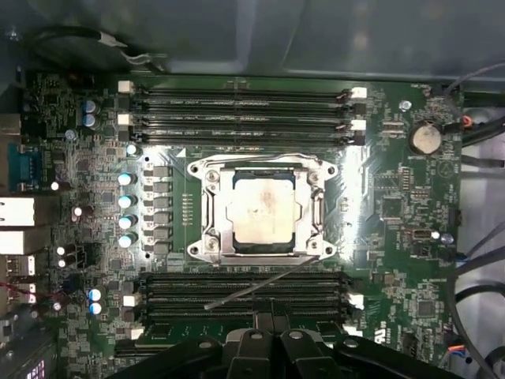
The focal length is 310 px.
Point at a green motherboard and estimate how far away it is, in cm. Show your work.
Pixel: (97, 128)
Opposite edges: (58, 224), (457, 231)
Span in pixels = sqrt((457 - 58)^2 + (231 - 224)^2) = 399 px
Actual span ≈ 28.5 cm
Distance from the camera = focal length * actual span / span in pixels = 310 * 28.5 / 399 = 22.1 cm
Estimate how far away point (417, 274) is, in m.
0.23
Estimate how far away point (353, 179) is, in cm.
22.2
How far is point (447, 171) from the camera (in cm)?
22.5
